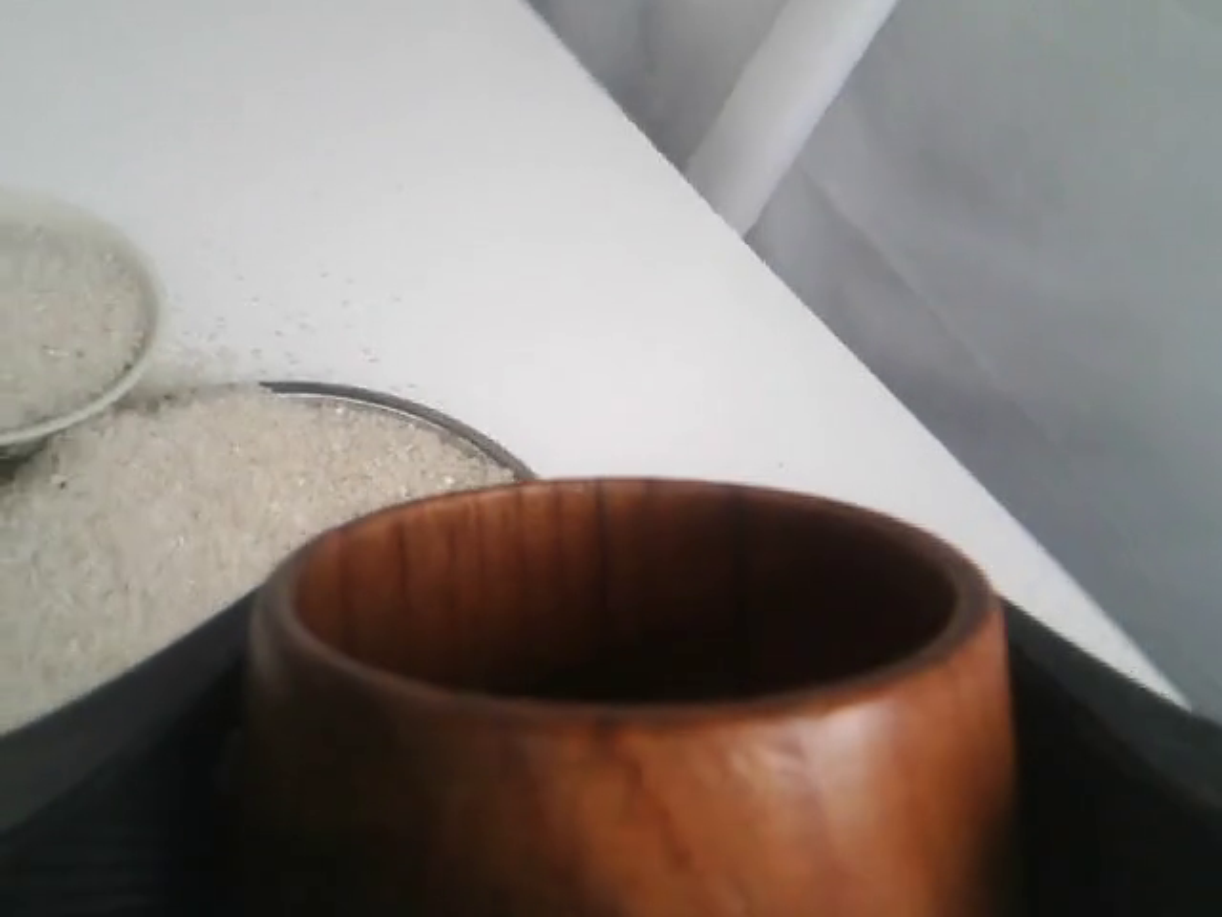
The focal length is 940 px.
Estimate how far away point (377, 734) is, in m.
0.069
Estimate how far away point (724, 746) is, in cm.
6.5
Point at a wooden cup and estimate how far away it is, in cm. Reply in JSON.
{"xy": [631, 767], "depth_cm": 6.4}
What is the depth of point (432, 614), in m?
0.122
